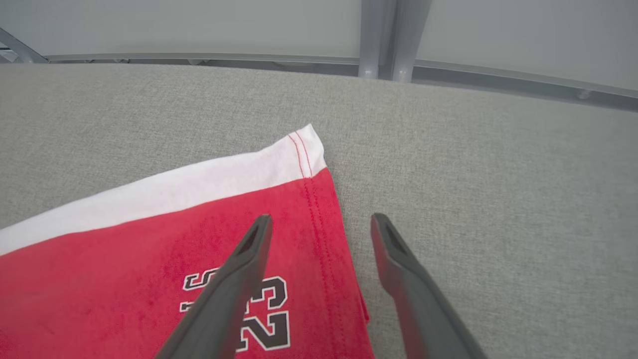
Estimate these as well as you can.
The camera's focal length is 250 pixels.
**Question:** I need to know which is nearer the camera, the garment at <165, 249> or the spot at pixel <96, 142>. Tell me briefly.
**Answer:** Looks like the garment at <165, 249>.

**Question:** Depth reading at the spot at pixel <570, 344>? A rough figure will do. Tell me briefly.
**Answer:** I'd estimate 14 centimetres.

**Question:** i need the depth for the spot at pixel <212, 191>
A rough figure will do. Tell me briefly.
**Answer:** Roughly 18 centimetres.

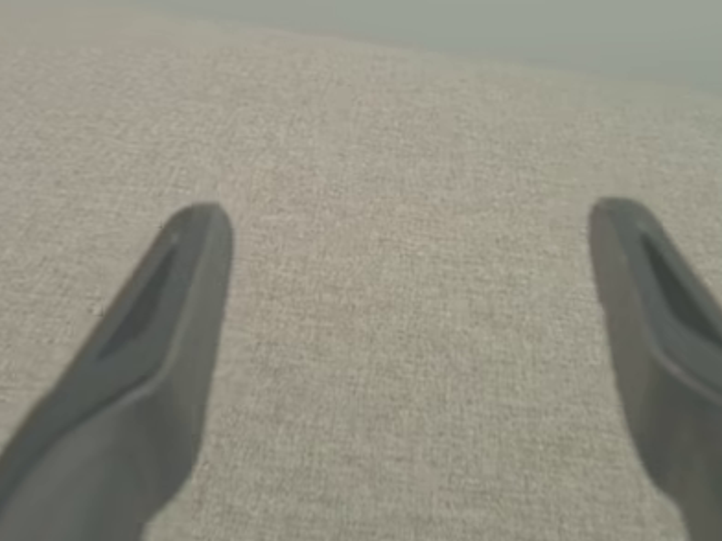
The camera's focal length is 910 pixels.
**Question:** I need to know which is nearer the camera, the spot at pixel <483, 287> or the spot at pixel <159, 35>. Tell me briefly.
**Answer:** Looks like the spot at pixel <483, 287>.

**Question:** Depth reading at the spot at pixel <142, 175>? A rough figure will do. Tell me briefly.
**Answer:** I'd estimate 33 centimetres.

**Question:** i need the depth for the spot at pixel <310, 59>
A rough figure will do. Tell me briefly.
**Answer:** Roughly 43 centimetres.

